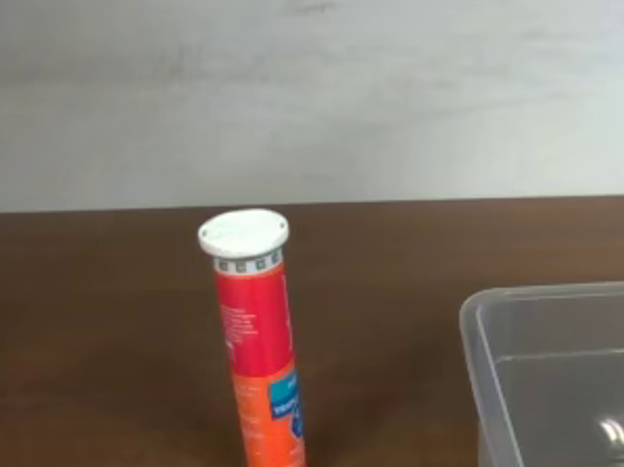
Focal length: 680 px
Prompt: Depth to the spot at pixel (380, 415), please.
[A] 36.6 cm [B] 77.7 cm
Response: A

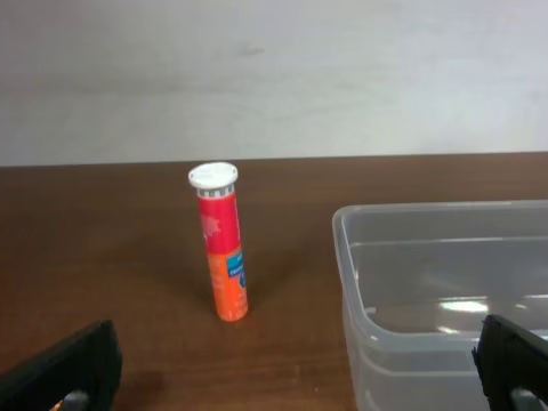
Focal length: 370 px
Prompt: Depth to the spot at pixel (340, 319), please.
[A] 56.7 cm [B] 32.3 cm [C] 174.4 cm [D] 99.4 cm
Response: B

